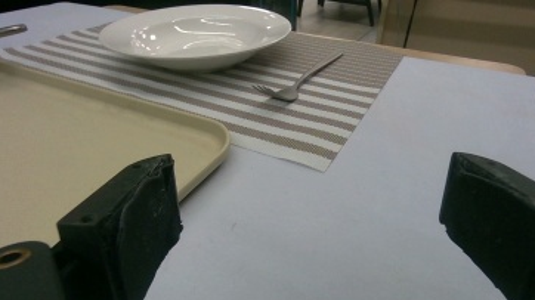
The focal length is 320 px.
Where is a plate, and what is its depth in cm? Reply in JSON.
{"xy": [192, 37], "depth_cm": 42.1}
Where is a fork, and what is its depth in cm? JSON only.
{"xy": [287, 93], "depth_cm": 31.6}
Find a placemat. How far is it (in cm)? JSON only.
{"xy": [297, 130], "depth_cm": 26.4}
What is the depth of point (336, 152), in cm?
24.0
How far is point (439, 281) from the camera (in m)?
0.155
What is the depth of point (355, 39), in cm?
284.6
